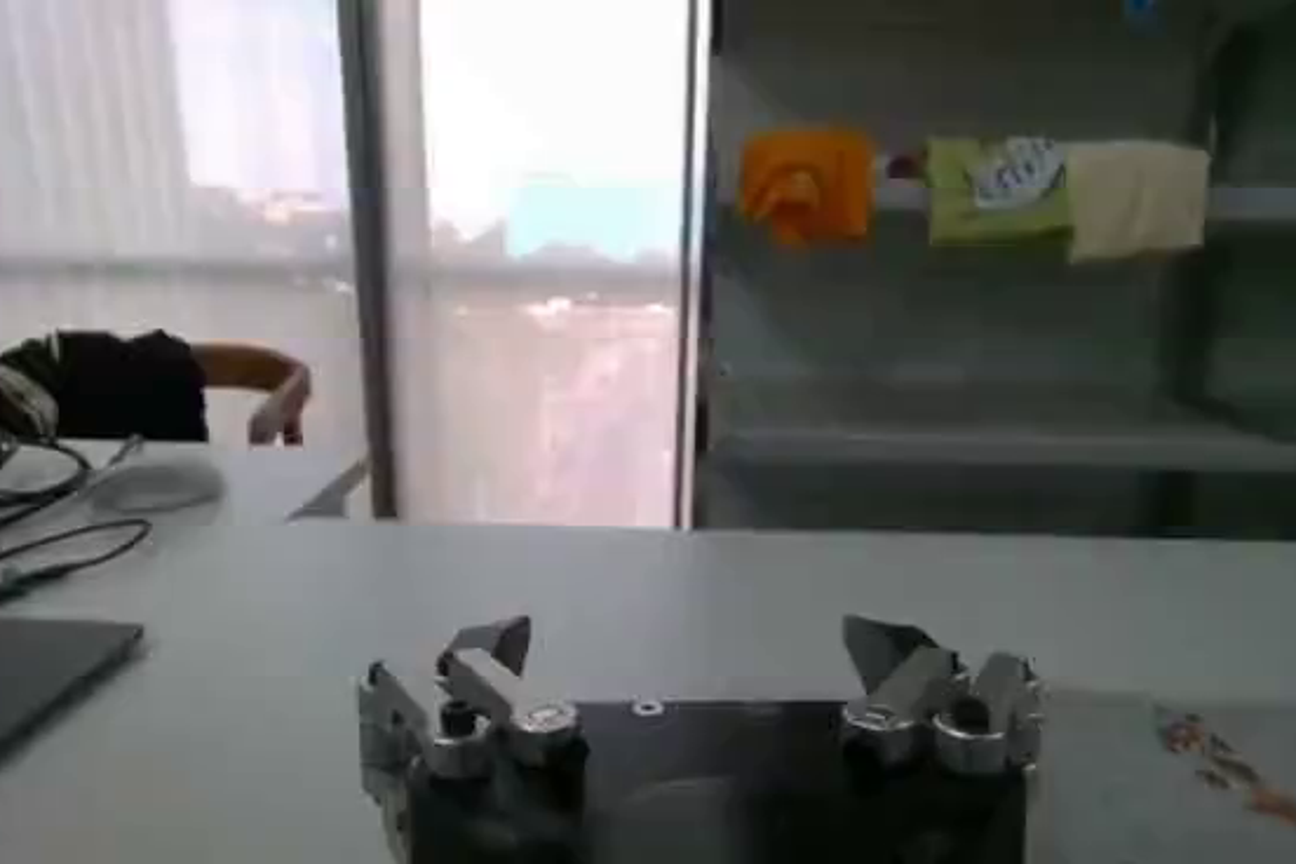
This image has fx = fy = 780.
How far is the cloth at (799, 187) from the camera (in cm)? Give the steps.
Real size ≈ 18.0 cm
Edges: (740, 187), (872, 187)
Size in the image = 872 − 740 = 132 px
Distance from the camera = focal length × real size ÷ size in the image = 780 × 18.0 ÷ 132 = 106.4 cm
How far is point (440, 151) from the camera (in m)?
1.65
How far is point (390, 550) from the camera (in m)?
0.57
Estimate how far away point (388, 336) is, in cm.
175.5
